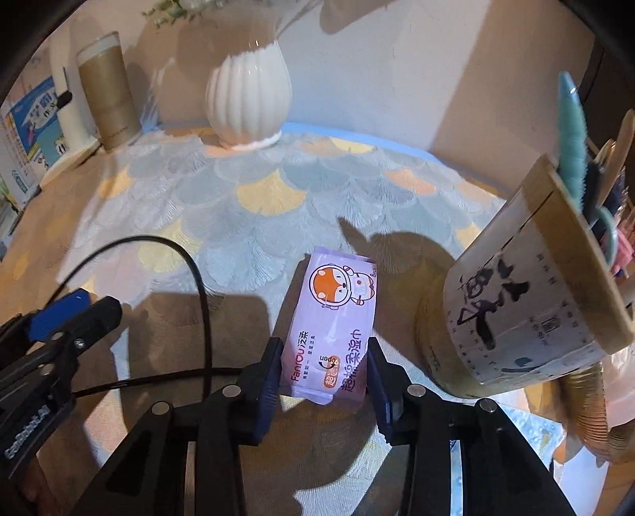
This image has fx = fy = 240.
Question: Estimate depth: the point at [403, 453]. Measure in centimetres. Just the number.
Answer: 11.1

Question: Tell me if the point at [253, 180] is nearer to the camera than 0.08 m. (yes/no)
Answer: No.

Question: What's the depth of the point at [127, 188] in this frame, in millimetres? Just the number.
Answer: 185

